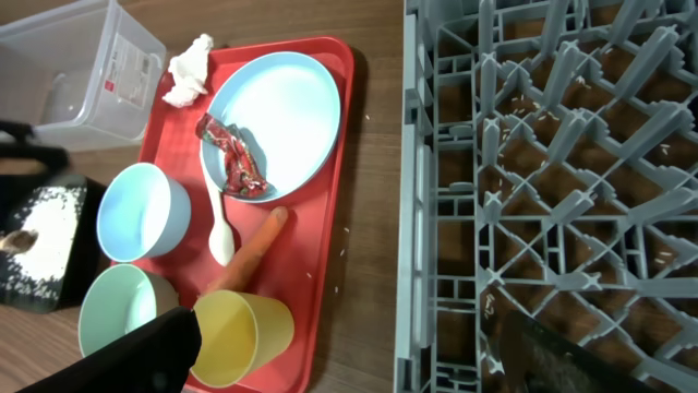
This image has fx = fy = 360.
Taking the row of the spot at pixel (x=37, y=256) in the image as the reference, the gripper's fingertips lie below it.
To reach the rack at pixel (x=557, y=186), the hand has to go right.
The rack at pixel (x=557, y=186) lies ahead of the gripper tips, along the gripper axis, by 205 millimeters.
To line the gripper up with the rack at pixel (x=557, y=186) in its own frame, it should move 179 millimeters right and 46 millimeters down.
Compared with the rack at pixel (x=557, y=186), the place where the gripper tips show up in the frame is lower.
